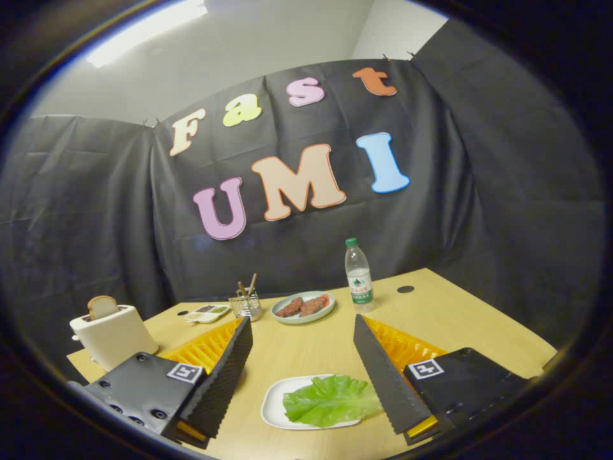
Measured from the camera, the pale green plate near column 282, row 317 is 57 cm away.
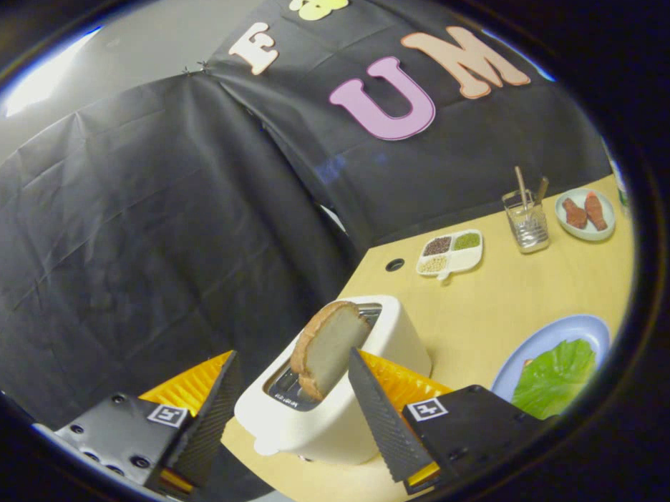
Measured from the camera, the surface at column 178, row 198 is 61 cm away.
